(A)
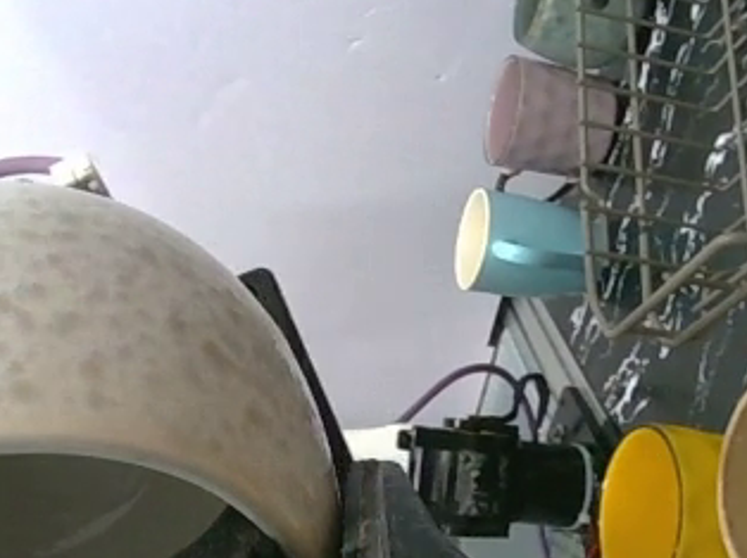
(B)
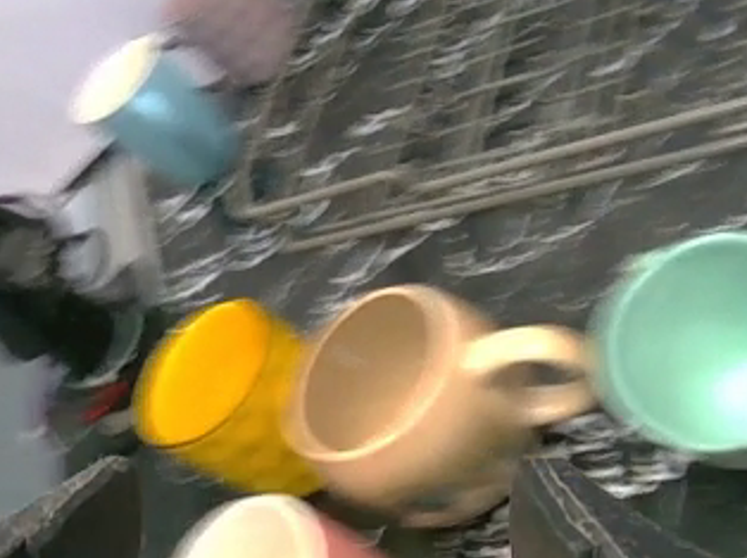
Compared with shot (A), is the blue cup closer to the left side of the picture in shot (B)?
yes

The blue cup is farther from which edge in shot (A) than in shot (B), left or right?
left

